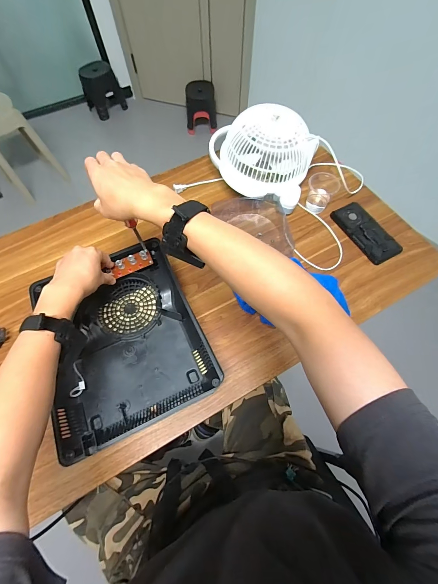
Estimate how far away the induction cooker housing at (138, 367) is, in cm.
50.7
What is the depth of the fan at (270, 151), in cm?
64.5
